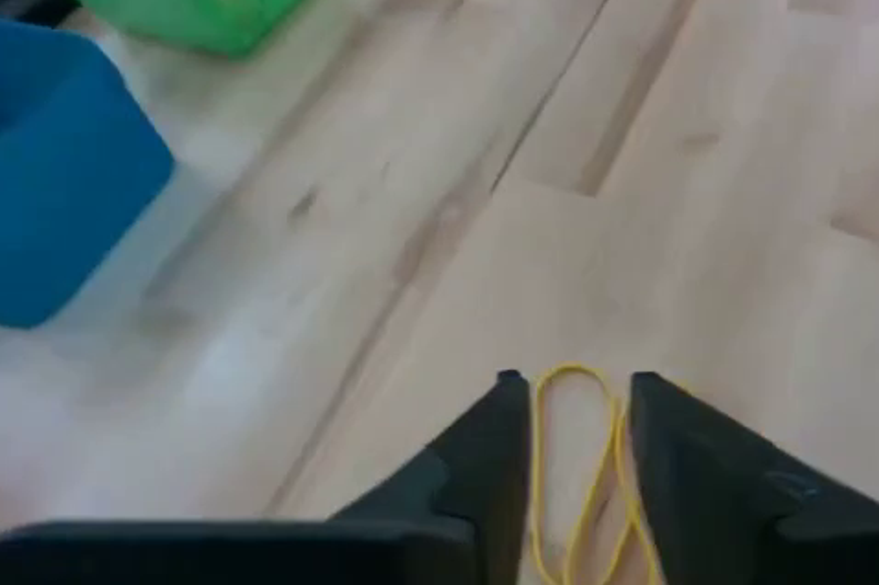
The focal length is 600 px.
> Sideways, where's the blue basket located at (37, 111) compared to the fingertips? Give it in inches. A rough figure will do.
left by 8 in
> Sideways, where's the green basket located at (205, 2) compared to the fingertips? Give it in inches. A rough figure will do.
left by 7 in
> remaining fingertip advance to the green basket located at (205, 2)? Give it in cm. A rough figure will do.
approx. 24 cm
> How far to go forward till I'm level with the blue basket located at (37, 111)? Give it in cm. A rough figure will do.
approx. 15 cm
